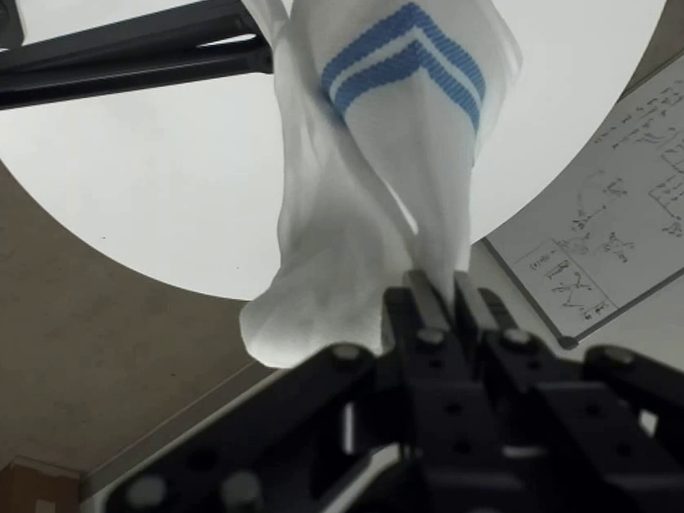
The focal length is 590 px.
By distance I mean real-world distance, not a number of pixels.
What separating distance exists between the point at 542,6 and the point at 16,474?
234.7 cm

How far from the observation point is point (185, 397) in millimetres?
2242

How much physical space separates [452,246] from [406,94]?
51 mm

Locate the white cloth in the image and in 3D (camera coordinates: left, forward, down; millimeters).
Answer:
[410, 114], at (-21, 184, -44)

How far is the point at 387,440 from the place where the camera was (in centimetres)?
12.8

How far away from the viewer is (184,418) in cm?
228.6

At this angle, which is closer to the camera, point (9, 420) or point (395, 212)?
point (395, 212)

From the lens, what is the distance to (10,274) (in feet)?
5.46

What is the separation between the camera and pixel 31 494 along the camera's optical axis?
2.19 meters

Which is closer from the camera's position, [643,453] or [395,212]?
[643,453]

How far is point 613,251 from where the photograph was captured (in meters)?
1.60

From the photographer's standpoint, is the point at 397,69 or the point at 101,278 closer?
the point at 397,69

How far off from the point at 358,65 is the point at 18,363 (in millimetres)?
2031

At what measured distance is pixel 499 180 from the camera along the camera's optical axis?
3.045 feet

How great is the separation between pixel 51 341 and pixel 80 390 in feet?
0.89

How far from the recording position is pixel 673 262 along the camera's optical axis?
1530mm

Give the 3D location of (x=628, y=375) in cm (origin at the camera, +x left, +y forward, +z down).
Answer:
(-5.6, 11.8, 2.3)

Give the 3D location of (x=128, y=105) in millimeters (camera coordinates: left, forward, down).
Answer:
(258, 709, -183)
